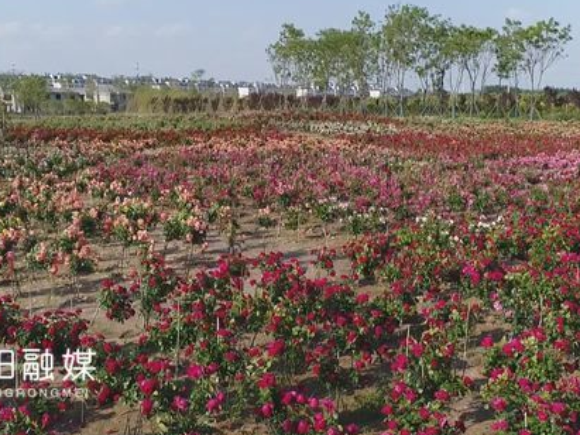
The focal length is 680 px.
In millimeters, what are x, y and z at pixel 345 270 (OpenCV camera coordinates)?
(739, 708, 9005)

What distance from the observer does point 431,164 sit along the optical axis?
1656 cm

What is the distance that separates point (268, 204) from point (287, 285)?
5.38 metres

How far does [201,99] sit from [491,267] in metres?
46.9

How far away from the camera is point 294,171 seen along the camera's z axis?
1495 centimetres

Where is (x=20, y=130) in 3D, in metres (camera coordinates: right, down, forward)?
(-10.77, -3.45, 27.94)

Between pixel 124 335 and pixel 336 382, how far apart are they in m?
2.76

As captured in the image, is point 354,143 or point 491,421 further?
point 354,143

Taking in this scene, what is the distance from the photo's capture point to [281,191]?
12047mm

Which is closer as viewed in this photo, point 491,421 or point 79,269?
point 491,421

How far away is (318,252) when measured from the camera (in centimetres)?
880

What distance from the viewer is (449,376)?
4.84 meters

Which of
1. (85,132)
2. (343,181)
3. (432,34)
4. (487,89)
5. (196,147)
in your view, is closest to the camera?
(343,181)

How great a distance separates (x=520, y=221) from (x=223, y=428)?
5839 mm

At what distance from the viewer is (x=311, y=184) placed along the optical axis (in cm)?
1299

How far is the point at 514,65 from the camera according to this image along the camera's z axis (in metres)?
45.7

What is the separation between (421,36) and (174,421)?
46518 millimetres

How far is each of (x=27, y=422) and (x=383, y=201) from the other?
8.04m

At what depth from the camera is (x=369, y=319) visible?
5914 mm

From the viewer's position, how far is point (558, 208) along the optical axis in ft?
35.0

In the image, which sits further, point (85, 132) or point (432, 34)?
point (432, 34)

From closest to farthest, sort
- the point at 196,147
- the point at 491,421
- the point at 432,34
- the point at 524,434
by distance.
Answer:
the point at 524,434 → the point at 491,421 → the point at 196,147 → the point at 432,34

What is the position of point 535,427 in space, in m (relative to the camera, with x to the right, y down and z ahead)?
(1.47, 1.26, 3.94)
